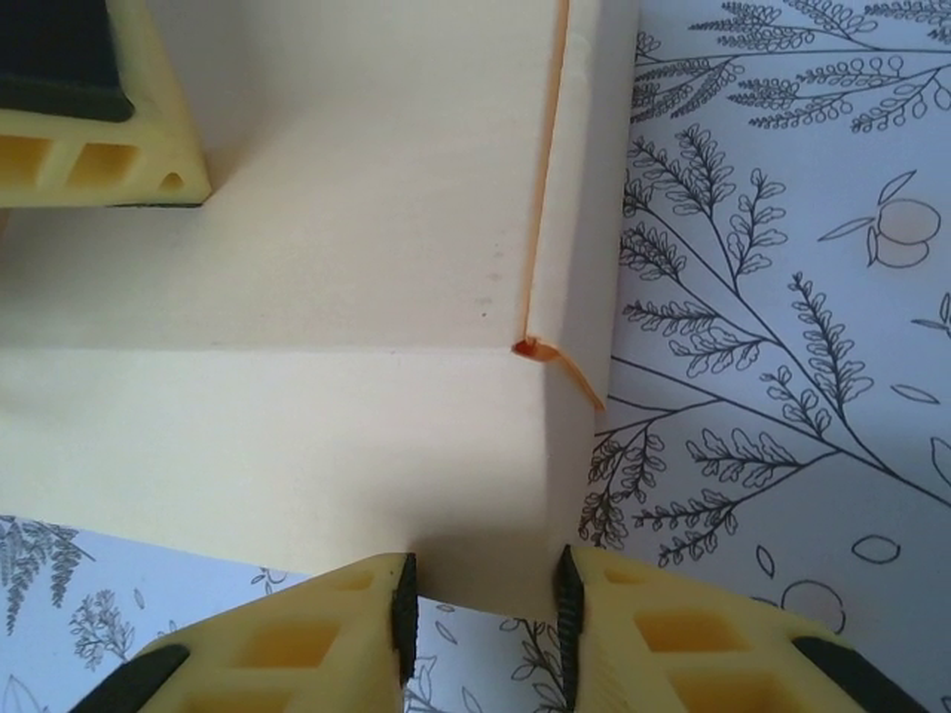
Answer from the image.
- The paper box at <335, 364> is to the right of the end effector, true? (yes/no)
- No.
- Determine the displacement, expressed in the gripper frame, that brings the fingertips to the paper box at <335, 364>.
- 0.024 m left, 0.032 m up, 0.012 m forward.
